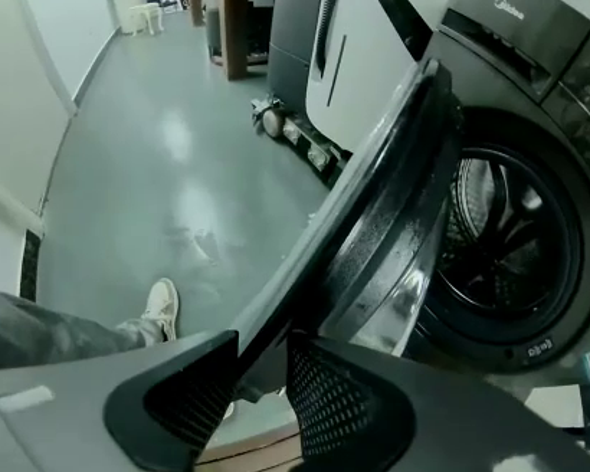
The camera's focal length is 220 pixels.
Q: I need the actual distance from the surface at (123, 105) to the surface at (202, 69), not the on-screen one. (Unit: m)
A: Roughly 0.706 m.
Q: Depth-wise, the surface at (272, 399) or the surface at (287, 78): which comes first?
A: It looks like the surface at (272, 399) is nearer.
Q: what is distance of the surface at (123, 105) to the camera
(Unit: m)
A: 1.060 m, roughly.
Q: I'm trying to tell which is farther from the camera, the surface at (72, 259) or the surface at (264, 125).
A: The farther one is the surface at (264, 125).
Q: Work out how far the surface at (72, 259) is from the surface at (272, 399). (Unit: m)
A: Around 0.917 m.
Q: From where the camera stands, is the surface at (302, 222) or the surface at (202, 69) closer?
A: The surface at (302, 222), by the look of it.
